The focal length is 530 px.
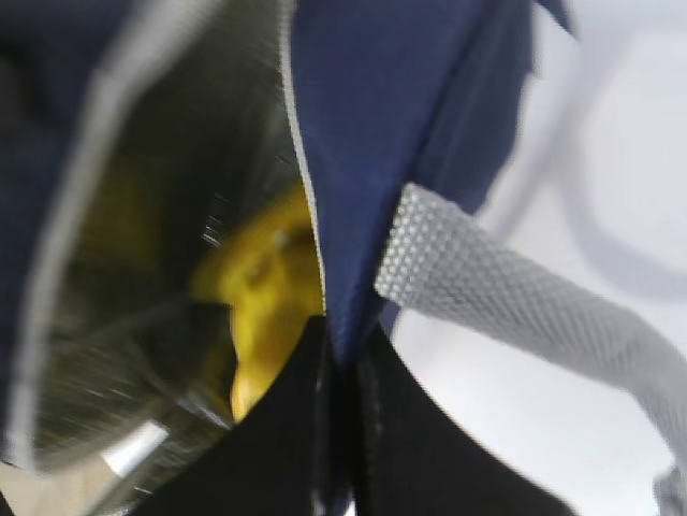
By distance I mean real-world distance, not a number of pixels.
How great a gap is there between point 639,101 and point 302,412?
284 millimetres

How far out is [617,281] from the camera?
0.929 ft

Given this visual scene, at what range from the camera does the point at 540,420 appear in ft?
0.978

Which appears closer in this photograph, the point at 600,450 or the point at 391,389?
the point at 391,389

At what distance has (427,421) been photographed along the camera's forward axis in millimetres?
76

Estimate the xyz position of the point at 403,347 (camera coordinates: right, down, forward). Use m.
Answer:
(0.036, 0.070, 0.337)

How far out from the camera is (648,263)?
0.908 ft

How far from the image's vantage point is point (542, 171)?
0.307m

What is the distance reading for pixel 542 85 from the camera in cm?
31.2

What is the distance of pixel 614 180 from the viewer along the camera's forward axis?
289mm

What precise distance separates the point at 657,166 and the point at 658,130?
0.75 inches

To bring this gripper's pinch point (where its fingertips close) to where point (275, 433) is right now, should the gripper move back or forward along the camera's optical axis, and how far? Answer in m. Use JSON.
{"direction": "back", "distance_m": 0.048}

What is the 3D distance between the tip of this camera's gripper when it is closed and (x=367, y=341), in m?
0.021

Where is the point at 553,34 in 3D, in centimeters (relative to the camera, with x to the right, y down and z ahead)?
(12.2, -12.0, 31.2)

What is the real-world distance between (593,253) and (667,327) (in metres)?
0.051

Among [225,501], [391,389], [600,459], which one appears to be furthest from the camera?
[600,459]

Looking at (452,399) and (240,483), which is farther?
(452,399)

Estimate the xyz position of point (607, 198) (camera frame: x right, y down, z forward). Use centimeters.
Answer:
(14.2, -2.2, 28.9)

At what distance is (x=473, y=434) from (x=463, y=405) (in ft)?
0.056

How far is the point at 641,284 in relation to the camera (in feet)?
0.911

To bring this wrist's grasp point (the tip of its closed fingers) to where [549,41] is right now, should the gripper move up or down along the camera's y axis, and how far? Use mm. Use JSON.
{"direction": "up", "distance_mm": 142}

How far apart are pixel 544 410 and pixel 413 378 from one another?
0.790 ft

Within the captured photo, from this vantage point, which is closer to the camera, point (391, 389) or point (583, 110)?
point (391, 389)

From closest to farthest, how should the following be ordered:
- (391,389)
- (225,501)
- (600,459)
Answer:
(225,501), (391,389), (600,459)

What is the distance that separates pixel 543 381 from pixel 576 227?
8.8 centimetres

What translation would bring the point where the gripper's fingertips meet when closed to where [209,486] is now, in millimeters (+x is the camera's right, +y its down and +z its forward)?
(-14, 3, -60)

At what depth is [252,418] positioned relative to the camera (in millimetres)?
78
